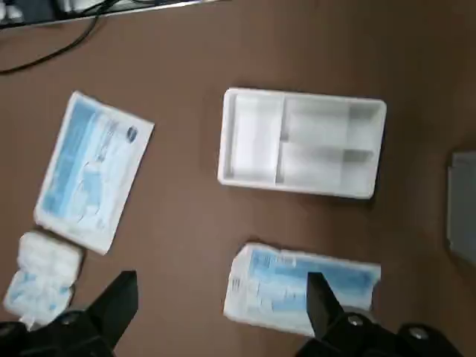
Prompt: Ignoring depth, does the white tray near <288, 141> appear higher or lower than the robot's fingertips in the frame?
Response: In the frame, the white tray near <288, 141> appears higher than the robot's fingertips.

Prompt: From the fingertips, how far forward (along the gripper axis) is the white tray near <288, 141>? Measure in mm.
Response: Approx. 318 millimeters.

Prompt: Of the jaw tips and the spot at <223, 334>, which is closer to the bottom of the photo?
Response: The spot at <223, 334> is nearer the bottom of the photo than the jaw tips.

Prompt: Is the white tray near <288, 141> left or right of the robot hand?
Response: For the white tray near <288, 141>, it's right.

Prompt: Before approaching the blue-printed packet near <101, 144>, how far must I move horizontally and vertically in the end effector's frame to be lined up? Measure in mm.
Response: It's 227 millimeters left and 72 millimeters up in the gripper's frame.

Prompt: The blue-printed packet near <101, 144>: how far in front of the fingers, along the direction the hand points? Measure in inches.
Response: 13.0 inches ahead.

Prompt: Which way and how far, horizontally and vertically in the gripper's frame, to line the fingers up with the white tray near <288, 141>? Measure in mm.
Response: The sideways and vertical offset from the gripper's axis to the white tray near <288, 141> is 81 millimeters right and 76 millimeters up.

